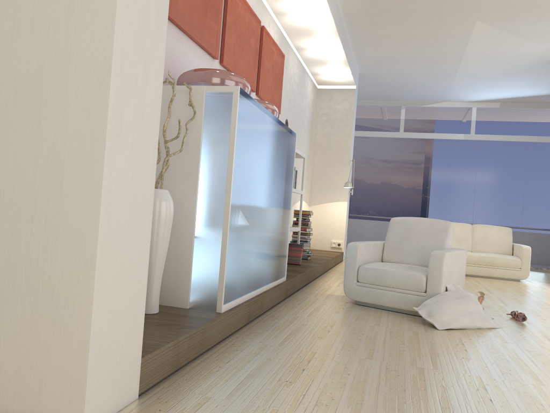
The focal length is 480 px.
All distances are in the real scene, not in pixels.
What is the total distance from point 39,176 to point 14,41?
1.68 ft

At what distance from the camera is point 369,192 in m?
16.7

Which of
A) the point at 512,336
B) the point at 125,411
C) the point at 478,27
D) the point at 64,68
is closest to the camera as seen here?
the point at 64,68

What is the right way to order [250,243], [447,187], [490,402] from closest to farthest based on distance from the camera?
[490,402] → [250,243] → [447,187]

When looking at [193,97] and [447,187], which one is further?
[447,187]

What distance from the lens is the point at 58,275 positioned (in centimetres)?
166

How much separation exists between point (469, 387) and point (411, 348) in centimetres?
68

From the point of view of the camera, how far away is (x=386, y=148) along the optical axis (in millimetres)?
16968

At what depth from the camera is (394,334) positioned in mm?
3399

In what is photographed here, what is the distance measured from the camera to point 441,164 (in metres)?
10.8

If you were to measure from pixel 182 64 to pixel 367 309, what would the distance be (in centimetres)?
259

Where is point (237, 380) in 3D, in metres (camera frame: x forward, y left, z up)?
(2.25, 0.18, -0.82)

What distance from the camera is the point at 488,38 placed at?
7004 millimetres

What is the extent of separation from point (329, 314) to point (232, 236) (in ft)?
4.37

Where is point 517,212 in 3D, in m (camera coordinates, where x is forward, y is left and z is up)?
(10.39, -5.29, -0.12)

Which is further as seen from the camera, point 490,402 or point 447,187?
point 447,187

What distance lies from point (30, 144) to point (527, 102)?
11.0 meters

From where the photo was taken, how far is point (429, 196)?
10.9 metres

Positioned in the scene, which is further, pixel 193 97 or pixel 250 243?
pixel 250 243

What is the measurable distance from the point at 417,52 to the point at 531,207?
4.80 meters

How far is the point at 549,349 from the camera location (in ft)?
10.8

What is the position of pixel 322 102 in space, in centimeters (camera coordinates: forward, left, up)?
(893, -89, 195)

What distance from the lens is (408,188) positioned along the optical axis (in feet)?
57.2
